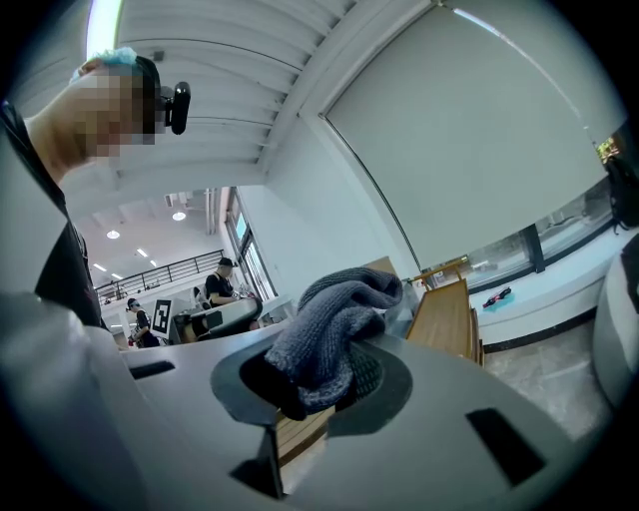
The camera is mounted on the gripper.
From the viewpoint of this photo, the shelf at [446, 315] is 55.5cm away.
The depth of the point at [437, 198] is 90.3cm.
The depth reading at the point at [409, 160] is 96.9cm.
